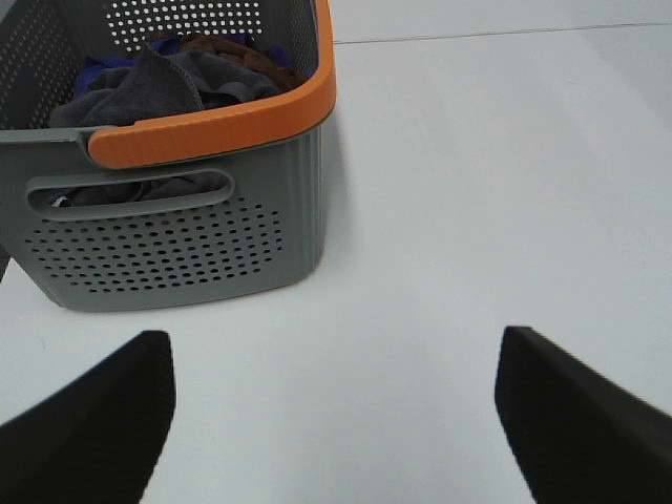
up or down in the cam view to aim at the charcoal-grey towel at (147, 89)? Up
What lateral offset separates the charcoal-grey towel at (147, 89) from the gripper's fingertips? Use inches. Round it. Left by 6 inches
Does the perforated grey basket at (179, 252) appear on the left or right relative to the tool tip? Left
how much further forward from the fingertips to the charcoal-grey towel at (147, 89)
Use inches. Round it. 14 inches
